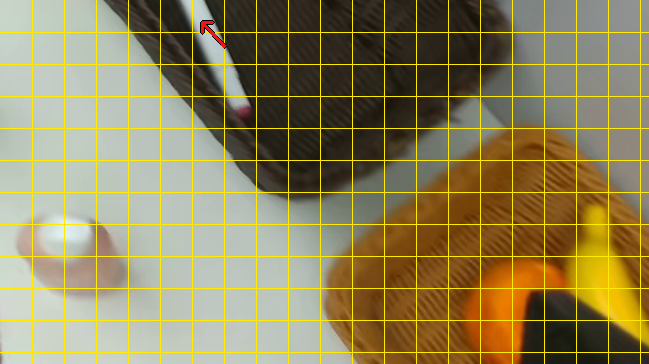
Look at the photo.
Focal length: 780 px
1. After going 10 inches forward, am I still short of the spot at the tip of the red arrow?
yes
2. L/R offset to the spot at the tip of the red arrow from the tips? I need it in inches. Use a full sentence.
The lateral shift required before the jaws line up with the spot at the tip of the red arrow is 1.1 inches to the left.
